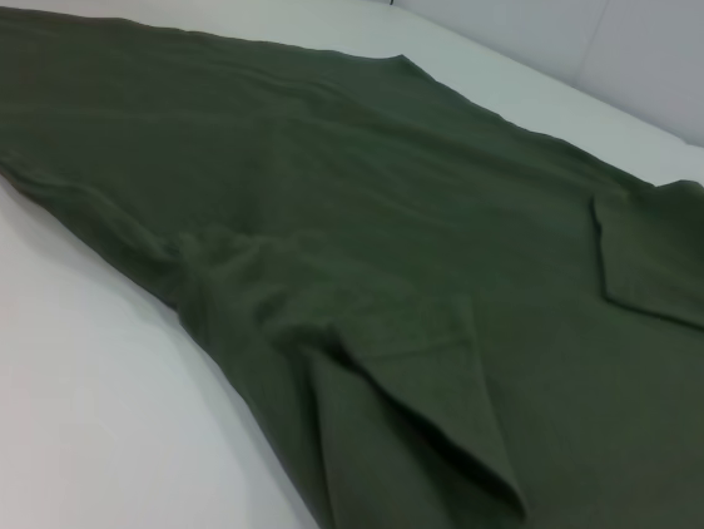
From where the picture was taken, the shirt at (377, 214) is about 0.45 m away.
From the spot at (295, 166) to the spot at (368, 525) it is 0.30 m.
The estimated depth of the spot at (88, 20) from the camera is 0.66 m.
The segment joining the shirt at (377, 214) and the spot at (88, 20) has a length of 0.37 m.
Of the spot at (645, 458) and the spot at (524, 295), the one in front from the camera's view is the spot at (645, 458).
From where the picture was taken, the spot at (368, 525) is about 0.23 m away.
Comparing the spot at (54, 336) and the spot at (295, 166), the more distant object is the spot at (295, 166).
